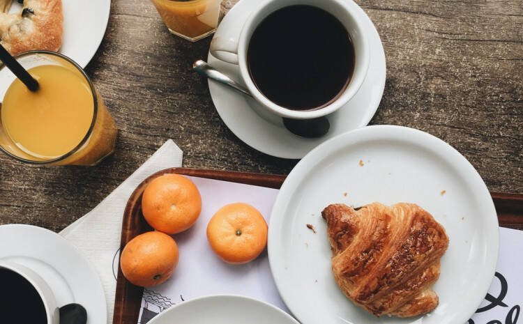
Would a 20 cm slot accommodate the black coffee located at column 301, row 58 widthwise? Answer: Yes.
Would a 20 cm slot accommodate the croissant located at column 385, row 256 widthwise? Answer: Yes.
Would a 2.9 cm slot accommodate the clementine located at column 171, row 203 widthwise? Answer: No.
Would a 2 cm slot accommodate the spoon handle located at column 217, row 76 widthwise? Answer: Yes.
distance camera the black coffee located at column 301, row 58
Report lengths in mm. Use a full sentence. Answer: From where the picture was taken, the black coffee located at column 301, row 58 is about 540 mm away.
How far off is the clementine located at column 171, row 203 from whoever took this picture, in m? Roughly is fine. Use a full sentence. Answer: The estimated depth of the clementine located at column 171, row 203 from the camera is 0.54 m.
